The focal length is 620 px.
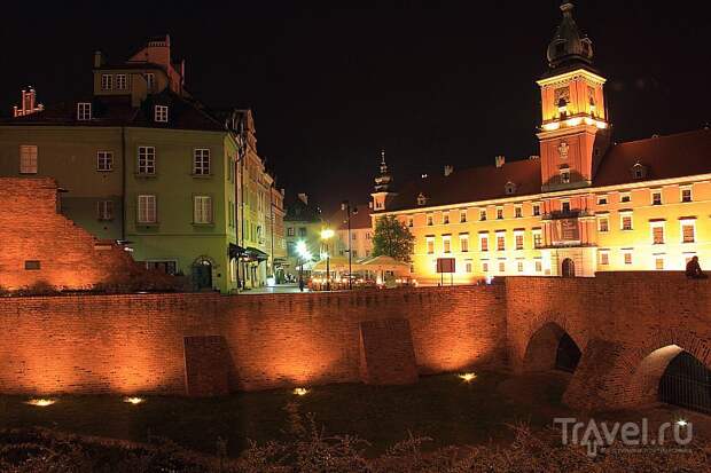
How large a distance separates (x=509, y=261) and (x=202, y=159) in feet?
134

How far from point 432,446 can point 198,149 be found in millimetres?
21385

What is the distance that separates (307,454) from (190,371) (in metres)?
11.8

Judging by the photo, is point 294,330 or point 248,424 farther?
point 294,330

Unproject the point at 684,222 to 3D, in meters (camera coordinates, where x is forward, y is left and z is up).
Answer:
(52.31, -27.76, 1.16)

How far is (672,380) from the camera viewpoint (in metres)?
24.5

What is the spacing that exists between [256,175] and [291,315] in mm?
23349

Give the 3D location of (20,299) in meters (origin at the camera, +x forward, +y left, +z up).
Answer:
(24.66, 13.36, -2.51)

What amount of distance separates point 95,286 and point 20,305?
316 centimetres

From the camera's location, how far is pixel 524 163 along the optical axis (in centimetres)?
7044

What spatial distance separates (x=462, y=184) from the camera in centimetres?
7494

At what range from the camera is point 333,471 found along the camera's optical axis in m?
14.3

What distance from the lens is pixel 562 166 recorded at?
6222 centimetres

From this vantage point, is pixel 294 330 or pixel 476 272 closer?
pixel 294 330

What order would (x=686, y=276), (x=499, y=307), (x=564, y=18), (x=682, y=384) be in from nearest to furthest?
(x=686, y=276) < (x=682, y=384) < (x=499, y=307) < (x=564, y=18)

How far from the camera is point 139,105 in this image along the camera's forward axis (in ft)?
117

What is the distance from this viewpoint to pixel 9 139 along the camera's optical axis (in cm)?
3288

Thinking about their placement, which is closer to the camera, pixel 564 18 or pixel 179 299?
pixel 179 299

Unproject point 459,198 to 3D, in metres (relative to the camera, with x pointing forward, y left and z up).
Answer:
(73.19, -12.27, 4.47)

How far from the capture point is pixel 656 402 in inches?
899

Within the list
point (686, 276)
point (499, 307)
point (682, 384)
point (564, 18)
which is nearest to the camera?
point (686, 276)

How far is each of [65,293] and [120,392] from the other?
501 centimetres

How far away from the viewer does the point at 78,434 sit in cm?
2089
